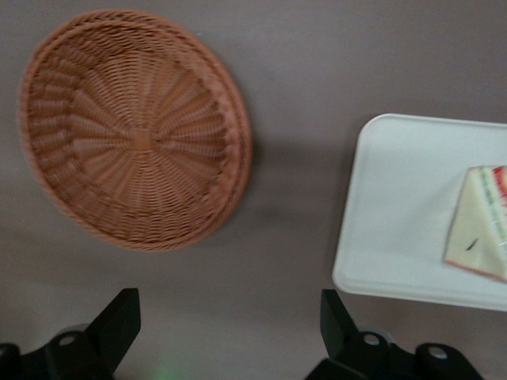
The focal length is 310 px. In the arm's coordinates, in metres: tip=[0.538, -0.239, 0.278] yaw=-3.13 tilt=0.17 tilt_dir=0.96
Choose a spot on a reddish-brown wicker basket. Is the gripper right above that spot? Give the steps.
Reddish-brown wicker basket: at (135, 119)
Spot straight below the gripper: (265, 172)
Error right in the image ~ -0.171 m
Error up in the image ~ 0.075 m
Image right, in the arm's axes = (cos(yaw), sin(yaw)) = (cos(-3.13), sin(-3.13)) = (-1.000, -0.012)
Image up, in the arm's axes = (-sin(yaw), cos(yaw)) = (0.012, -1.000)
Move = error right * image right + error up * image up = -0.171 * (-1.000, -0.012) + 0.075 * (0.012, -1.000) = (0.172, -0.073) m
New position = tip + move = (0.538, -0.239) + (0.172, -0.073) = (0.710, -0.312) m
Distance to move = sqrt(0.172**2 + (-0.073)**2) = 0.187 m
Lined up (within 0.02 m)? 0.187 >= 0.02, so no
